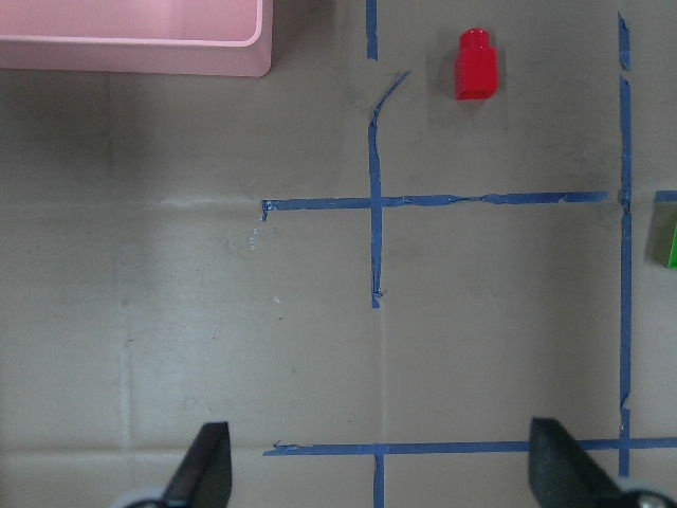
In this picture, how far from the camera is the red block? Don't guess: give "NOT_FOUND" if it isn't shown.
434 mm
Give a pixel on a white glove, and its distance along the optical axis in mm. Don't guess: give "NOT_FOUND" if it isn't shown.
NOT_FOUND
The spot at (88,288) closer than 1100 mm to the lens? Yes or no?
Yes
